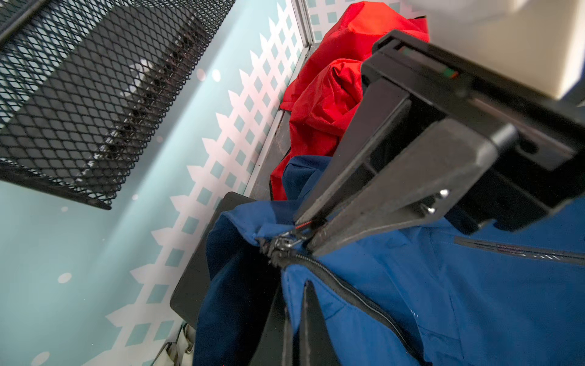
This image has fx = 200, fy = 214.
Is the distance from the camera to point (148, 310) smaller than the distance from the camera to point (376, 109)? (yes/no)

no

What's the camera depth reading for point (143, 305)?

34.8 cm

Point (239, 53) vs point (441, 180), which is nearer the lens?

point (441, 180)

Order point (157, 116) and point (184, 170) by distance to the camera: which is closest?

point (157, 116)

